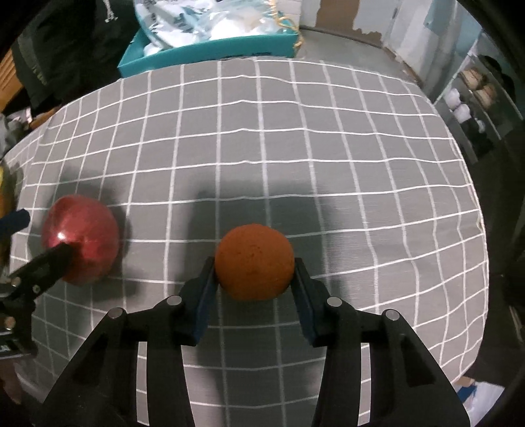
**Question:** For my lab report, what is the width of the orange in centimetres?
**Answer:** 4.0

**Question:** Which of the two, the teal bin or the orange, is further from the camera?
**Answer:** teal bin

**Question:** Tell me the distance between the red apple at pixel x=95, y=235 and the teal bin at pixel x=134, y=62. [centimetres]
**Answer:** 35.5

